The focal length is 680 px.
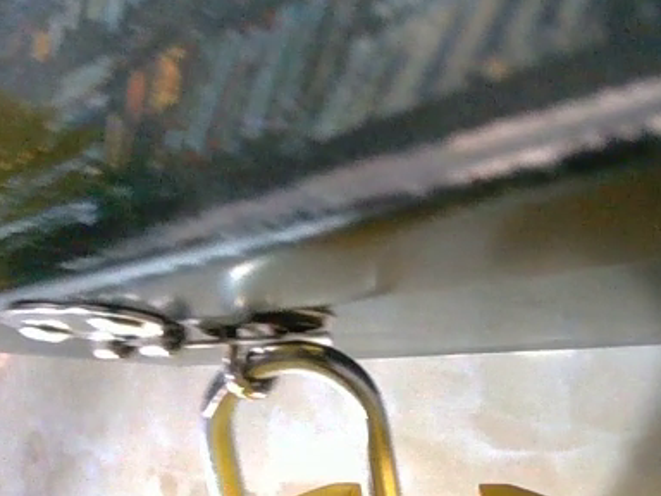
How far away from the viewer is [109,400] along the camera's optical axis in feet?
0.760

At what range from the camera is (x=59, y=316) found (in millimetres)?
77

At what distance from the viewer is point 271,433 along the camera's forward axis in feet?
0.554

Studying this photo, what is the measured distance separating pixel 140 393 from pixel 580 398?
14.8 centimetres

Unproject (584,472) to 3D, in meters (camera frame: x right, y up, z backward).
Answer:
(0.042, -0.038, -0.108)

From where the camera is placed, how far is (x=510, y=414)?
0.121 m

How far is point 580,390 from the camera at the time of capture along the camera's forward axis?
4.40 inches

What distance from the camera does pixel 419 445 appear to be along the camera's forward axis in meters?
0.135

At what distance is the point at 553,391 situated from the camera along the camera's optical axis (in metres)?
0.115

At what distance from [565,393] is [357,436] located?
5.1cm

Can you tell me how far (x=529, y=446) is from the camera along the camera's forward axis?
11.7 cm

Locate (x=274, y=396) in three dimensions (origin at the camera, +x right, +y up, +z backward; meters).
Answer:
(-0.014, -0.037, -0.171)

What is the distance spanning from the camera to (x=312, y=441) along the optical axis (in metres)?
0.158

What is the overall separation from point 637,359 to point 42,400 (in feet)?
0.762

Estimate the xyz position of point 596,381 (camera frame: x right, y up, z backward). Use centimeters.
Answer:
(4.5, -2.3, -11.0)
